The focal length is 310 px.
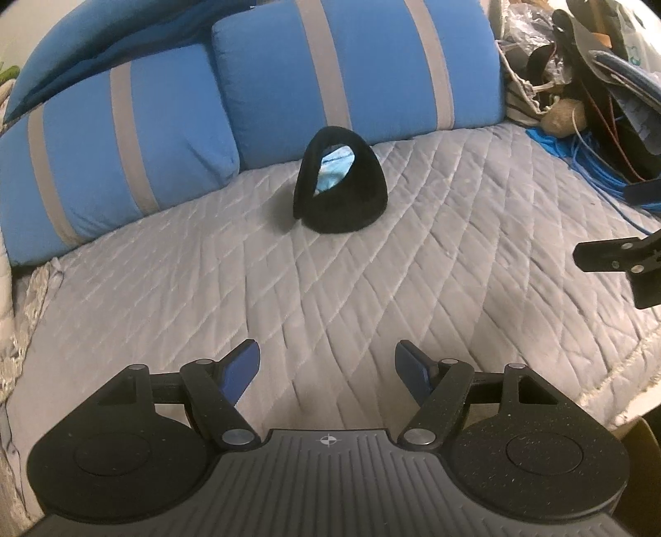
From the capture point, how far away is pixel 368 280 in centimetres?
32.6

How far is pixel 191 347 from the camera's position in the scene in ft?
0.97

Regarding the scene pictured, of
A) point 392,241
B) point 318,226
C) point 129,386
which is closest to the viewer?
point 129,386

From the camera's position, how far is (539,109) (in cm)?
48.5

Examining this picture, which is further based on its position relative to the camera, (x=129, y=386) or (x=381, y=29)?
(x=381, y=29)

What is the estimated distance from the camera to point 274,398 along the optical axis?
0.804 ft

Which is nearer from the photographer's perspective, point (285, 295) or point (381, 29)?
point (285, 295)

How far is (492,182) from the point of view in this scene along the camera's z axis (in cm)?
40.8

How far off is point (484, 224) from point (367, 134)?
297mm

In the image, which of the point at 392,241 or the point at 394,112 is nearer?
the point at 392,241

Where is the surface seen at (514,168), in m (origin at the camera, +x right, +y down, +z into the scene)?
(0.315, -0.180, 0.425)

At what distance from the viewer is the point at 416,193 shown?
0.43 m

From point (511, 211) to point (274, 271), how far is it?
0.32m

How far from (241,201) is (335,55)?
0.31 metres

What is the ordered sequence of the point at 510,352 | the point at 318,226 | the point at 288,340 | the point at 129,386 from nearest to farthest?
1. the point at 129,386
2. the point at 510,352
3. the point at 288,340
4. the point at 318,226

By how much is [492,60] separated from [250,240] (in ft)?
2.04

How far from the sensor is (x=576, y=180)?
0.39m

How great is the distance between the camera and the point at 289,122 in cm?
50.1

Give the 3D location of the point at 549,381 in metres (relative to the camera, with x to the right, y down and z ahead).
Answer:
(0.197, 0.094, 0.209)

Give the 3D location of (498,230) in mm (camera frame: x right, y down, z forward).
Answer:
(211, -56, 338)

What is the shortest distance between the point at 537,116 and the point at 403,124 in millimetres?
326

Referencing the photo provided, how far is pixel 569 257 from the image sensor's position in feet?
0.93

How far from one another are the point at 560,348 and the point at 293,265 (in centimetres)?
30.7
